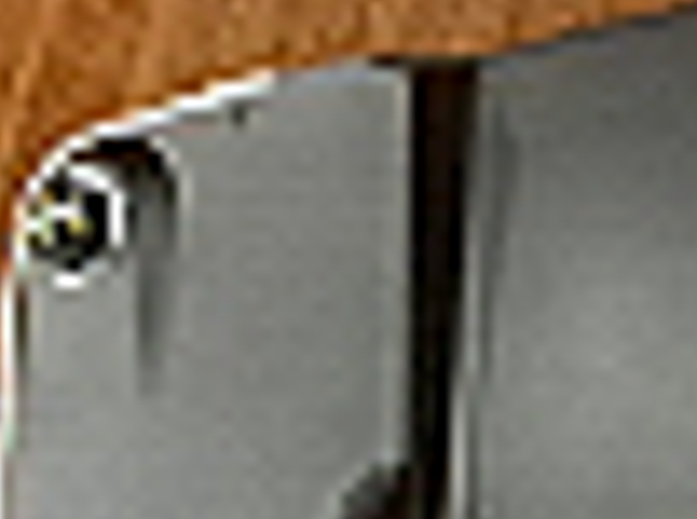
### depth of point x=389, y=348
In m, please.
0.511

### What's the range from the camera to point x=143, y=239 in m?
0.601

### Which of the two, point x=362, y=307 or point x=20, y=416, is further from the camera?
point x=20, y=416

### What's the z-distance of point x=649, y=225 from the camera in m?
0.491

### distance from camera to point x=362, y=443 in m?
0.506

### Estimate the distance from the camera to point x=444, y=102. In m, please.
0.555

### Can you estimate how far point x=389, y=348 is from point x=362, y=443 in m?
0.040

